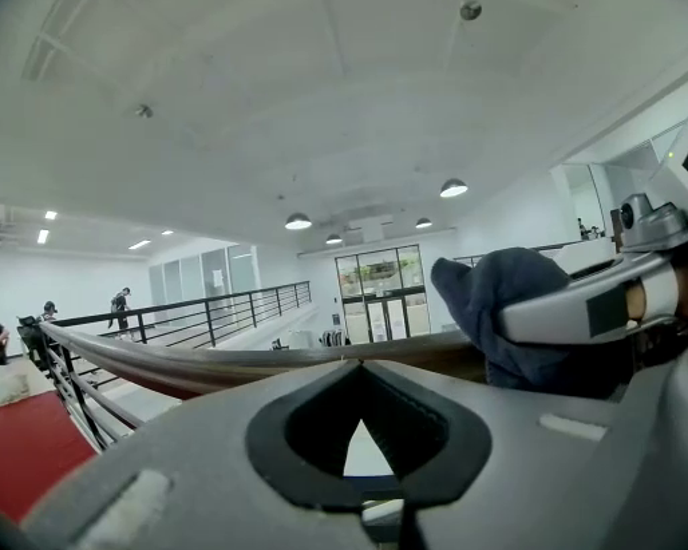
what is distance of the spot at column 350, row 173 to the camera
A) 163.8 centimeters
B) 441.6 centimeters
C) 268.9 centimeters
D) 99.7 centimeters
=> B
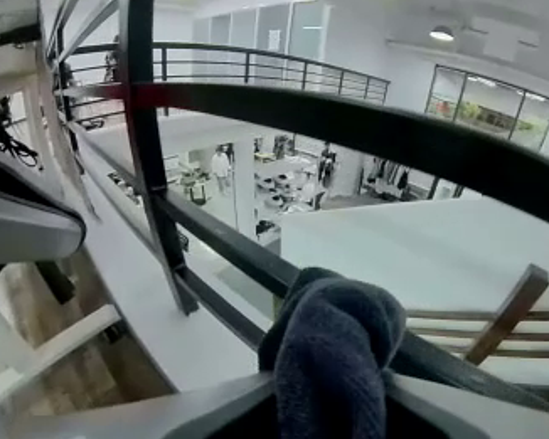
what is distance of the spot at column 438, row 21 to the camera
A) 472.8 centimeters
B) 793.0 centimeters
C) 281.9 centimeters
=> A
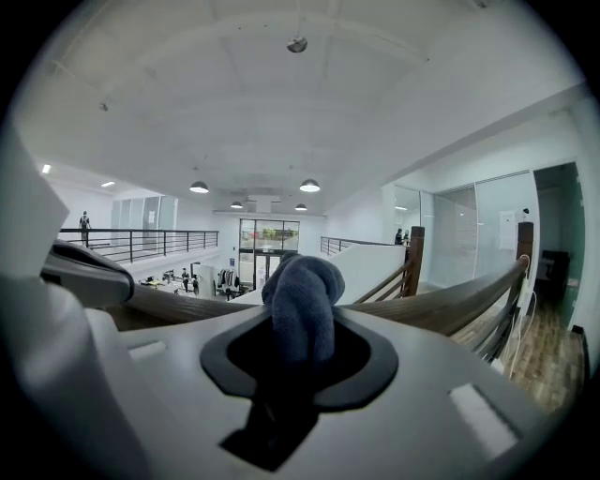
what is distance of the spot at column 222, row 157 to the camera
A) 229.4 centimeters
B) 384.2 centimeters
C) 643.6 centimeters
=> B
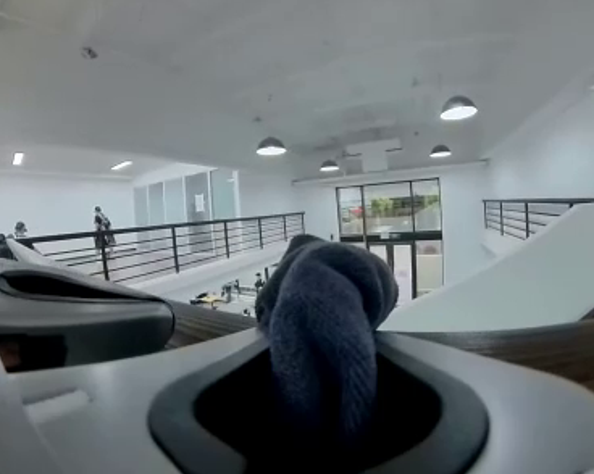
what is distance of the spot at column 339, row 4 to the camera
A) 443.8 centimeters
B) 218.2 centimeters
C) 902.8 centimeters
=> B
